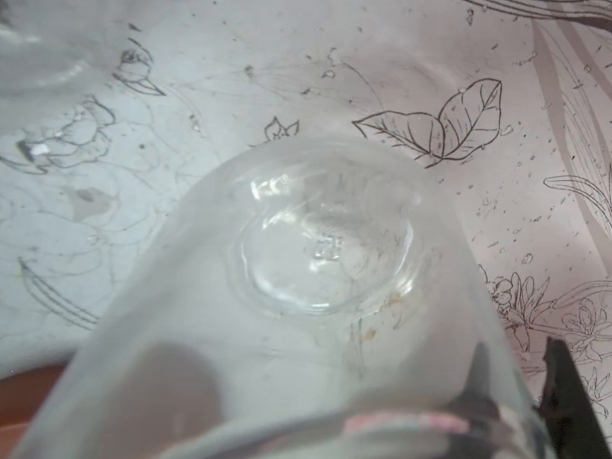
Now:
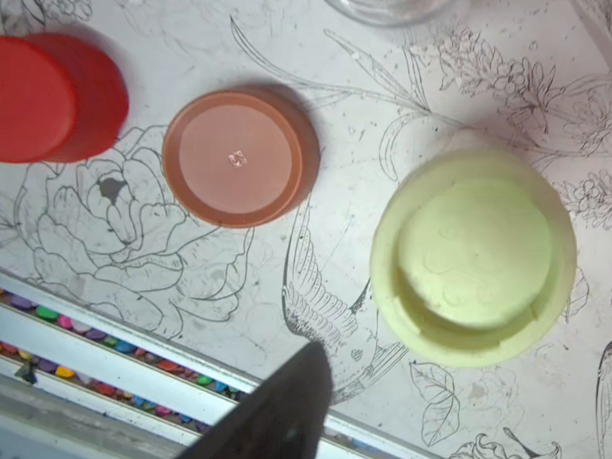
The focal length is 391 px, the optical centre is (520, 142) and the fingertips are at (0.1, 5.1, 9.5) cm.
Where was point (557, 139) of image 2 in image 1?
[538, 356]
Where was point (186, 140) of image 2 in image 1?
out of view
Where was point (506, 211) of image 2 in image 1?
out of view
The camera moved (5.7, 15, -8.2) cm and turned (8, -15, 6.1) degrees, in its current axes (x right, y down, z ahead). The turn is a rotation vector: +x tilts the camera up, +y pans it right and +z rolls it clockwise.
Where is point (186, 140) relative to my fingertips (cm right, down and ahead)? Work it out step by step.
Same point in image 1: out of view, so can't triangulate
Depth by eye ≈ 23.5 cm
Right of the camera = (x − centre x) × depth ÷ focal length = (186 − 520) × 23.5 ÷ 391 = -20.1 cm
Down from the camera = (y − centre y) × depth ÷ focal length = (140 − 142) × 23.5 ÷ 391 = -0.1 cm
From the fingertips = (right, down, depth) − fingertips = (-20.1, -0.1, 23.5) − (0.1, 5.1, 9.5) = (-20.2, -5.2, 14.0) cm
Between the fingers? no
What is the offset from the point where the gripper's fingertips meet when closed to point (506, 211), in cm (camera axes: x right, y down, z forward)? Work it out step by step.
Same point in image 1: out of view, so can't triangulate
Depth by eye ≈ 15.9 cm
Right of the camera ≈ -0.6 cm
Down from the camera ≈ 2.6 cm
From the fingertips = (right, down, depth) − fingertips = (-0.6, 2.6, 15.9) − (0.1, 5.1, 9.5) = (-0.7, -2.5, 6.4) cm
Between the fingers? no
